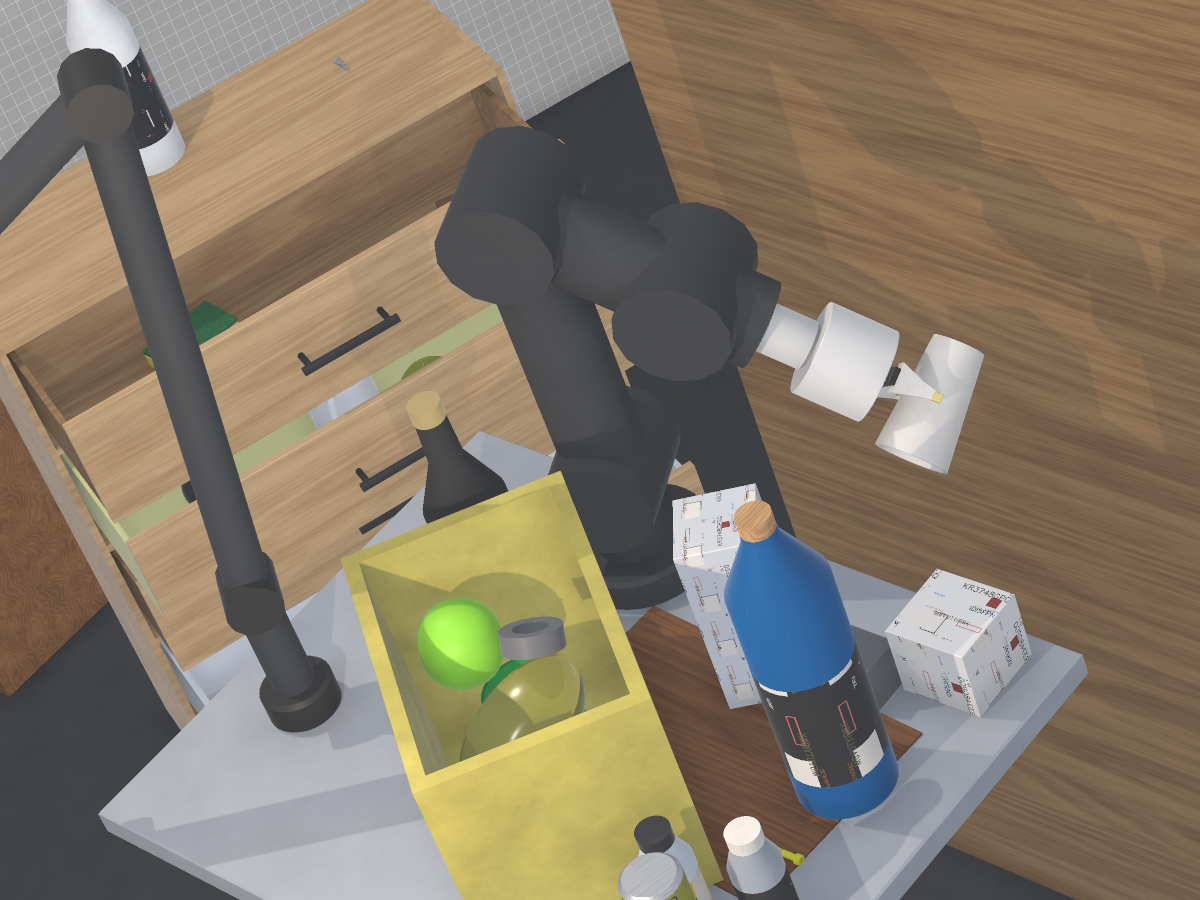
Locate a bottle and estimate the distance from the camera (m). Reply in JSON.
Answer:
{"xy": [756, 863], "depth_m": 2.764}

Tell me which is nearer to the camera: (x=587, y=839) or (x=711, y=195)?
(x=587, y=839)

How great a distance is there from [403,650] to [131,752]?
1680mm

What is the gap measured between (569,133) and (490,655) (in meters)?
2.540

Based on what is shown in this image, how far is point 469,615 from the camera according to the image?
2936mm

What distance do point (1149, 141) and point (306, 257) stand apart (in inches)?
57.43

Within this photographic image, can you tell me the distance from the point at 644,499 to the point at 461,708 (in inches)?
9.66

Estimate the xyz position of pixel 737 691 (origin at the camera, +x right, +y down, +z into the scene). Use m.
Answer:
(0.117, 0.206, 3.020)

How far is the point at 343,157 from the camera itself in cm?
407.5

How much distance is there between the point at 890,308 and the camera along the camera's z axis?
344.4cm

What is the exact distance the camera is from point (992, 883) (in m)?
4.063

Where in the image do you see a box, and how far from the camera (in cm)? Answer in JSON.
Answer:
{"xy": [958, 642], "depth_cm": 291.5}

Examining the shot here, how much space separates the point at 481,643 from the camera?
2.931 m

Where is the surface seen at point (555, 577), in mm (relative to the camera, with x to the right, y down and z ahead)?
(-38, 110, 3036)

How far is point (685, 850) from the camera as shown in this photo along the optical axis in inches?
110.22

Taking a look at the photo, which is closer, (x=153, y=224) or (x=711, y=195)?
(x=153, y=224)

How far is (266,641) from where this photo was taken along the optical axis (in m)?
3.111

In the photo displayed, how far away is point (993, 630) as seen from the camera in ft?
9.606

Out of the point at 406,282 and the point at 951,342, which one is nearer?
the point at 951,342
